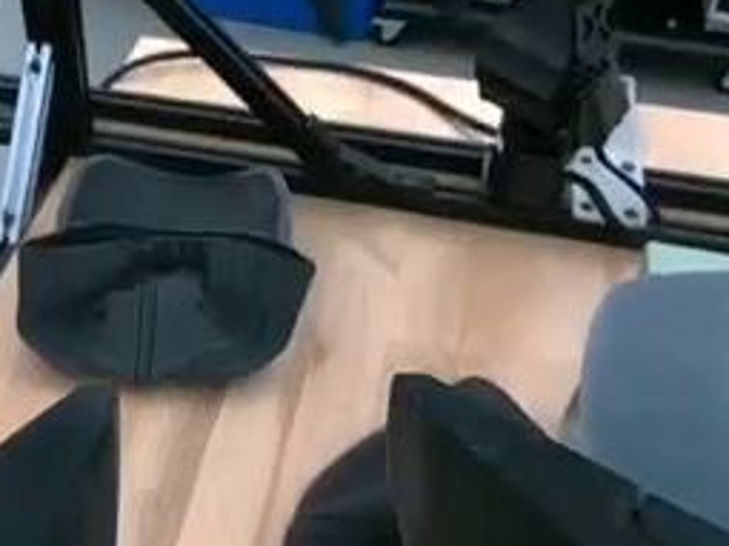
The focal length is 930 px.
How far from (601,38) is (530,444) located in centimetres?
59.5

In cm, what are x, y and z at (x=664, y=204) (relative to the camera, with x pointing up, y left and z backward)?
(5.4, -22.4, -77.4)

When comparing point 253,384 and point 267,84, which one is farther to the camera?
point 267,84

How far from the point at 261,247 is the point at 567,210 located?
0.24 m

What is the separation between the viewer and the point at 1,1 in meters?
2.51

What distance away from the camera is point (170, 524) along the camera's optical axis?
527 millimetres

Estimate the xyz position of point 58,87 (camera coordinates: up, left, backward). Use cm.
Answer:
(14.8, 24.1, -69.5)

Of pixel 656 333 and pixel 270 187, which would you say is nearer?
pixel 656 333

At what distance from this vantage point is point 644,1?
8.217 feet

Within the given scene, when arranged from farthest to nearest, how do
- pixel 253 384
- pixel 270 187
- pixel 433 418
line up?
pixel 270 187
pixel 253 384
pixel 433 418

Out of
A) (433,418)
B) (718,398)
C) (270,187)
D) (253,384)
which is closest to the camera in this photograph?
(433,418)

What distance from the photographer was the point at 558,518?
0.07m

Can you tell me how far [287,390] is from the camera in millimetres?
610

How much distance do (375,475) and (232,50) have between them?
0.33 metres

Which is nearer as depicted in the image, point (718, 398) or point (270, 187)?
point (718, 398)

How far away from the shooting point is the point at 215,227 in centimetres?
67.3

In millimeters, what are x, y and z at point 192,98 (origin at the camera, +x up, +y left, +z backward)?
(150, 148, -778)

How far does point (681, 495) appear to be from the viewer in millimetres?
374

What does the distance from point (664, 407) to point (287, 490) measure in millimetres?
248

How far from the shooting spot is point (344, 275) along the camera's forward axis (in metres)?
0.69

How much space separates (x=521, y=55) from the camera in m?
0.65

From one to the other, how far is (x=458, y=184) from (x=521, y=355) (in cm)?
16.0

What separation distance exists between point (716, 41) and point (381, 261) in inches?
80.54
